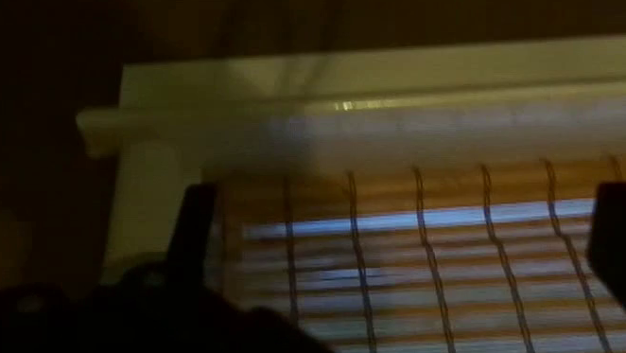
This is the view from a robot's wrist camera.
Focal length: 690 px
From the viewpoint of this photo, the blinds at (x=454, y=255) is 51.4cm away.
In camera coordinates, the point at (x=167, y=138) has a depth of 49.0cm.
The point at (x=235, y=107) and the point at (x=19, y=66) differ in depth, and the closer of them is the point at (x=235, y=107).
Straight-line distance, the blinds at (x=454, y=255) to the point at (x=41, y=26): 39.3cm.
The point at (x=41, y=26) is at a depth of 58.4cm.
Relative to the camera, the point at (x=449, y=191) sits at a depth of 54.2cm.
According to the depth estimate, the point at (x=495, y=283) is 50.0cm from the camera.
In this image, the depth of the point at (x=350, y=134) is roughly 51.1cm.
